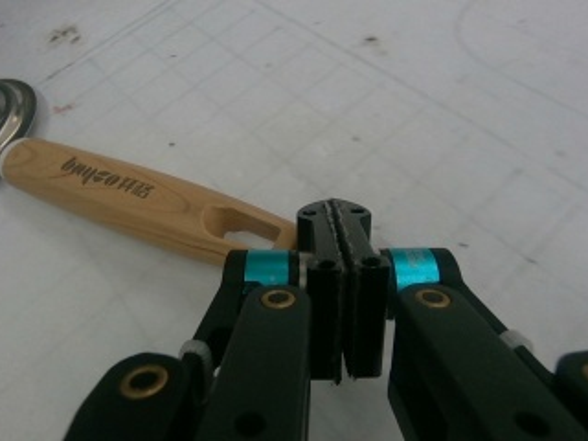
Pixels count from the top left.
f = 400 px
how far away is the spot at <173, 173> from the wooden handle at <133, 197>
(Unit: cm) 2.8 cm
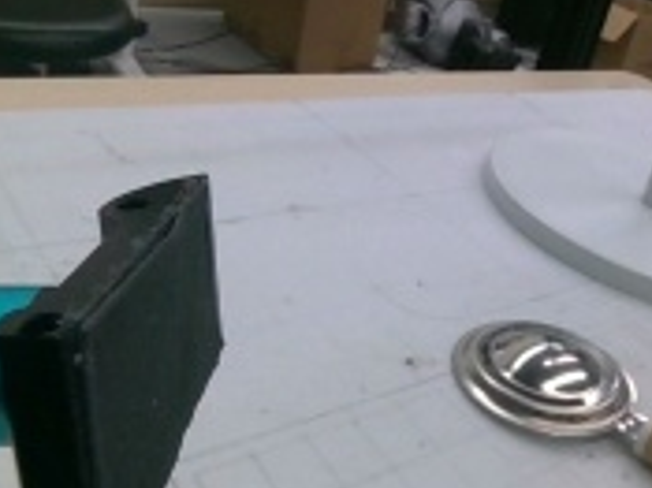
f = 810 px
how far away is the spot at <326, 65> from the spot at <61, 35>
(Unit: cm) 131.5 cm
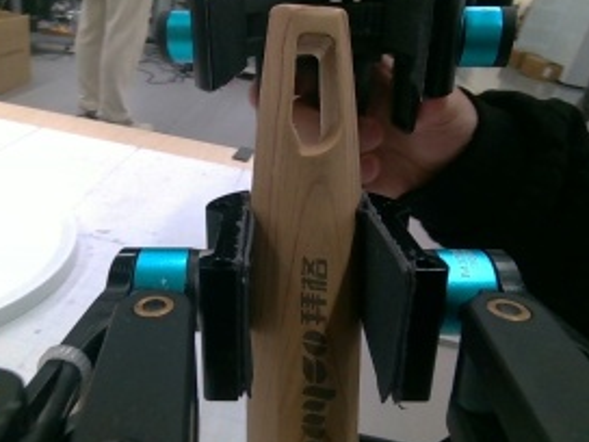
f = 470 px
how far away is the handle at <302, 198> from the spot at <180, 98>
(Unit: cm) 301.3 cm
